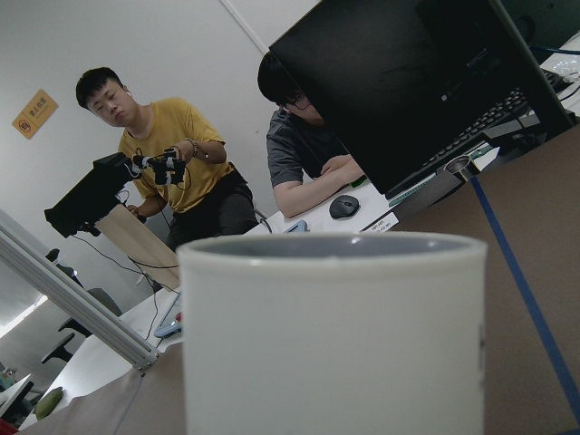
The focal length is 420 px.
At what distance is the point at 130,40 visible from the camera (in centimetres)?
247.3

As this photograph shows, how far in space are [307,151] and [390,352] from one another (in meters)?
1.398

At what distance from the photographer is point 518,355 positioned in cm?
38.9

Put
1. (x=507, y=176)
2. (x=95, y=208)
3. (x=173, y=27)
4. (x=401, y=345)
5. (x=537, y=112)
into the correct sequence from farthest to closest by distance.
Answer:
(x=173, y=27) → (x=95, y=208) → (x=537, y=112) → (x=507, y=176) → (x=401, y=345)

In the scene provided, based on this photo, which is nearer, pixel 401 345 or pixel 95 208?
pixel 401 345

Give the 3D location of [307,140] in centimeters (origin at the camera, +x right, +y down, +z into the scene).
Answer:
(5.8, -26.6, 146.3)

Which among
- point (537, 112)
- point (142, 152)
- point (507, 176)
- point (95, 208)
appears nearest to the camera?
point (507, 176)

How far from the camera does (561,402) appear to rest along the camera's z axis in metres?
0.335

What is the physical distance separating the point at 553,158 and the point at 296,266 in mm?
585

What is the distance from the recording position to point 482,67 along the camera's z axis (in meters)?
0.699

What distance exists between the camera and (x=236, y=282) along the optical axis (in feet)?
0.348

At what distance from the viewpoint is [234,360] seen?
10.7 centimetres

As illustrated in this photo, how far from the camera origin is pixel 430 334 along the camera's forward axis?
111 mm

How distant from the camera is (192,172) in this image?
2.004m

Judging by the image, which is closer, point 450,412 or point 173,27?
point 450,412

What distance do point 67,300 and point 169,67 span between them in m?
1.990

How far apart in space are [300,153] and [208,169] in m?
0.693

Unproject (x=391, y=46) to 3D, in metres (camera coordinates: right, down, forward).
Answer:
(0.157, -0.266, 0.658)

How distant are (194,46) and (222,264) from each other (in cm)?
262.3

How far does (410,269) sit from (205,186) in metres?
1.974

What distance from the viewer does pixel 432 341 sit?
0.366 feet

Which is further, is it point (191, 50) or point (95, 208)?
point (191, 50)

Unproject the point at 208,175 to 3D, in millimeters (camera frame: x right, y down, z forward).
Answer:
(-398, -197, 2027)
